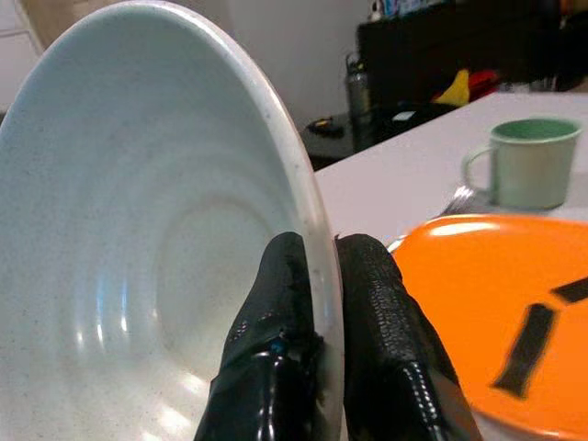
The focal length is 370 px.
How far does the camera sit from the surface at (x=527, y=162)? 384 millimetres.
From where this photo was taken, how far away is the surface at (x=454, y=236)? 382 millimetres.
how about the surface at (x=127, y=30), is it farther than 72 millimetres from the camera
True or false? True.
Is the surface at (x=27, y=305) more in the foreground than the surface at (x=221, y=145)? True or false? False.
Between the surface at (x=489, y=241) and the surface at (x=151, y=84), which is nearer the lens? The surface at (x=151, y=84).
